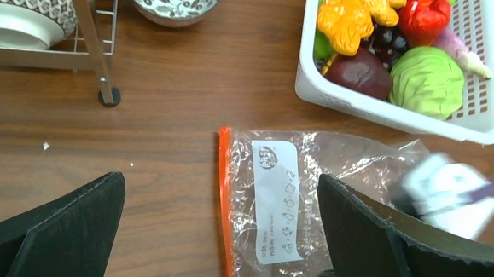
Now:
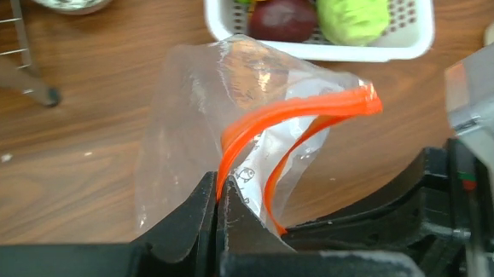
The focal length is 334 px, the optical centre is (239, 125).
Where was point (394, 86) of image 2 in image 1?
hidden
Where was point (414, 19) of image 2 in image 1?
[486, 108]
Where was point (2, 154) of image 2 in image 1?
[44, 142]
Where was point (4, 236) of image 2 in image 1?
hidden
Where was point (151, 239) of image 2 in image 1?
on the gripper
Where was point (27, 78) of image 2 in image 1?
[106, 68]
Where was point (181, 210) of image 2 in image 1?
on the gripper
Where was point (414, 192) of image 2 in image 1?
moved
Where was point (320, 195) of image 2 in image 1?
hidden
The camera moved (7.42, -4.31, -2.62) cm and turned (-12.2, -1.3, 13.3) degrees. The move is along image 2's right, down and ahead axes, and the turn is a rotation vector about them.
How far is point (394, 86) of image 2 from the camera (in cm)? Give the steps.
Match in image 1: hidden, so can't triangulate
Estimated depth ≈ 48.5 cm
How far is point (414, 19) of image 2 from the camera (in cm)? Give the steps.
Match in image 1: (486, 108)
Lens distortion: small
Corrected for the turn = (486, 108) rotated by (12.2, 1.3, -13.3) degrees = (492, -28)
Shift in x = 492 − 414 = 78 px
Pixels from centre = 492 − 239 = 253 px
Depth = (focal length × move right − pixels from centre × move ahead) / shift = (334 × 7.42 − 253 × (-2.62)) / 78 = (2478.28 − (-662.86)) / 78 = 3141.14 / 78 = 40.3 cm
